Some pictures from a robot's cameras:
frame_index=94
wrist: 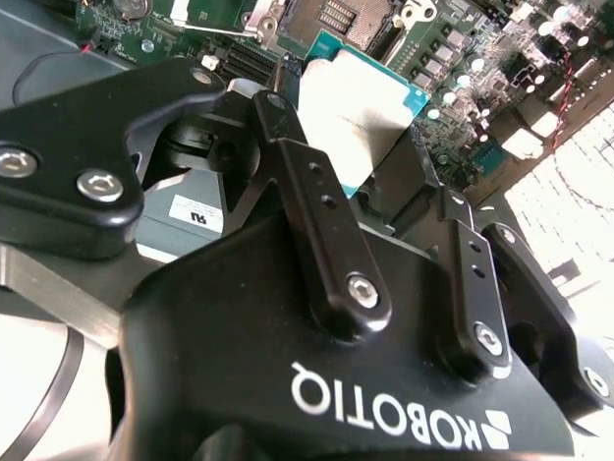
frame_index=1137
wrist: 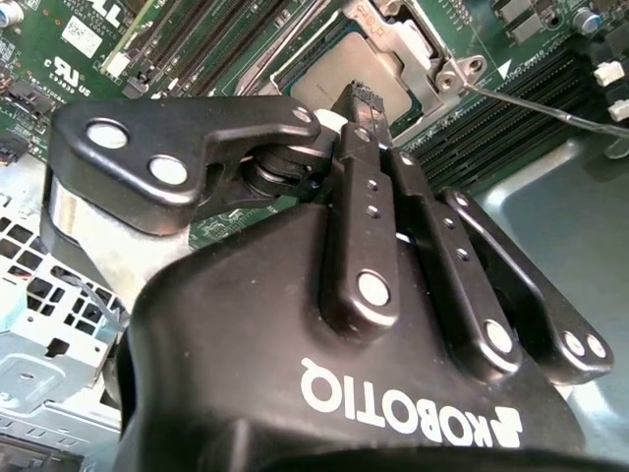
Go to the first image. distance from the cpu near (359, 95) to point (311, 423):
5.2 inches
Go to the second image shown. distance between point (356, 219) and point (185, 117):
1.8 inches
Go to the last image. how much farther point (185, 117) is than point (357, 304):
0.9 inches
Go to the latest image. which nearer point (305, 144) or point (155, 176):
point (155, 176)
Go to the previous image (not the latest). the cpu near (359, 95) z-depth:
6.3 inches
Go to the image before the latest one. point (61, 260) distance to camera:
2.8 inches
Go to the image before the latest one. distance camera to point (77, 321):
3.0 inches
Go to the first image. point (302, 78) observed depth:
6.1 inches
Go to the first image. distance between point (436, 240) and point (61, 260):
3.8 inches
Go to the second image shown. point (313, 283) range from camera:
2.9 inches
